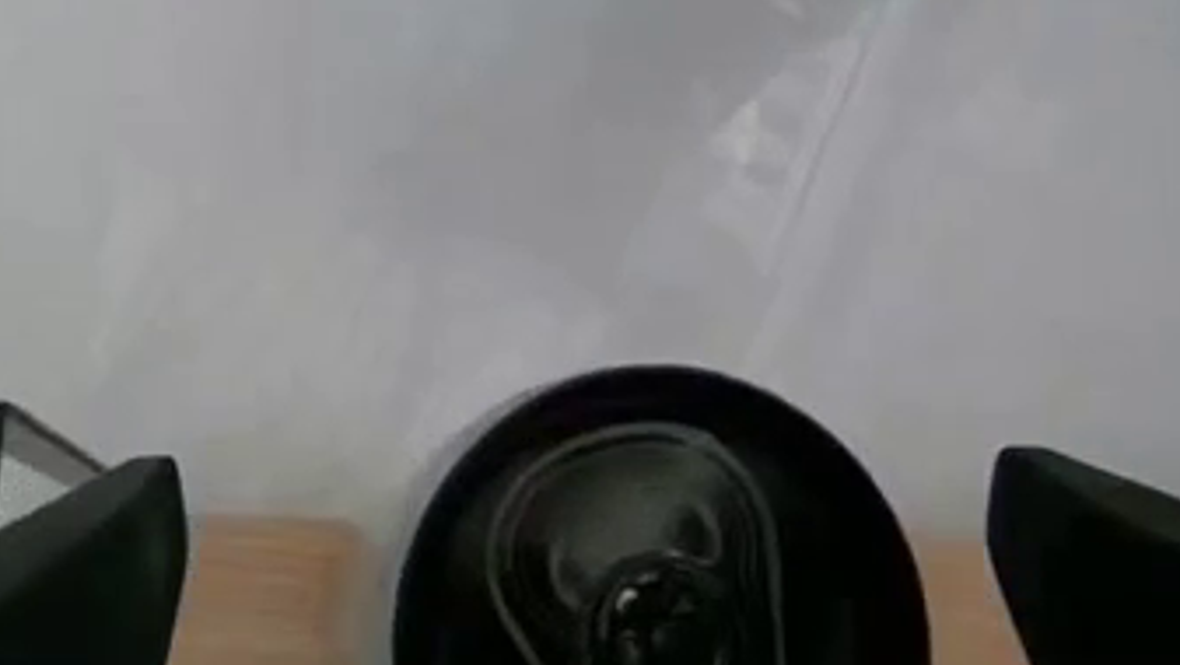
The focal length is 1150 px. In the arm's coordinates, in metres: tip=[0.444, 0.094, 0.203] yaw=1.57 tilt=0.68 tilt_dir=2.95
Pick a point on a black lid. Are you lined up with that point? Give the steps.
Black lid: pixel (656, 645)
Going straight down, the gripper lands at: (559, 539)
Offset right in the picture ≈ 0.009 m
Offset up in the picture ≈ -0.010 m
Picture right, in the arm's axes = (cos(yaw), sin(yaw)) = (cos(1.57), sin(1.57)) = (0.001, 1.000)
Picture up, in the arm's axes = (-sin(yaw), cos(yaw)) = (-1.000, 0.001)
Move = offset right * picture right + offset up * picture up = 0.009 * (0.001, 1.000) + (-0.010) * (-1.000, 0.001) = (0.010, 0.009) m
Goal = tip + move = (0.444, 0.094) + (0.010, 0.009) = (0.454, 0.103) m
Distance to move = sqrt(0.010^2 + 0.009^2) = 0.013 m
Lined up (within 0.02 m)? 0.013 < 0.02, so yes
